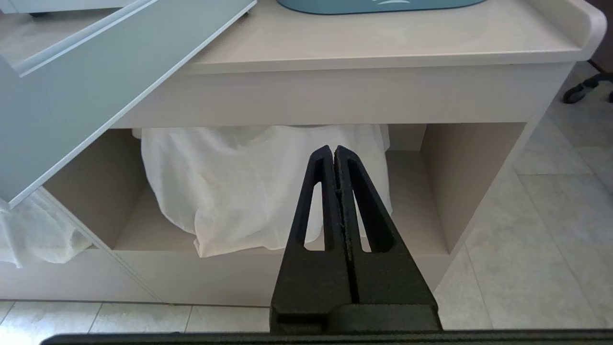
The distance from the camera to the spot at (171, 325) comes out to 1.01 metres.
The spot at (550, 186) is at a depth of 1.27 metres.
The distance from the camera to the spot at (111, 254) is 0.78 metres.
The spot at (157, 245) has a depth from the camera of 0.77 metres.
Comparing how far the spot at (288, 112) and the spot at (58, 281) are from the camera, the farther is the spot at (58, 281).
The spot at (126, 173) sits 0.81 metres from the camera.
